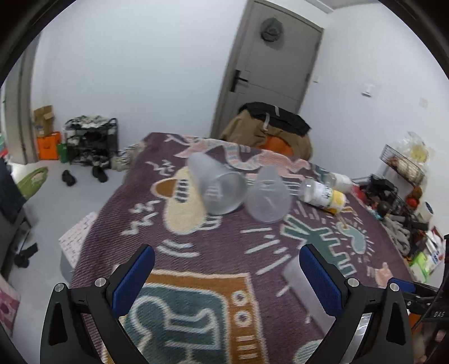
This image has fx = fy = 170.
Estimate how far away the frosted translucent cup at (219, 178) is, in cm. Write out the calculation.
Actual span ≈ 7.3 cm
Endpoints: (197, 189), (236, 171)
Span in the image = √((236 − 197)² + (189 − 171)²) = 43 px
Distance from the camera = focal length × actual span / span in the image = 170 × 7.3 / 43 = 28.9 cm
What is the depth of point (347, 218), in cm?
41.8
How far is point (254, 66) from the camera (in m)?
1.32
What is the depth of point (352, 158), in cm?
98.0
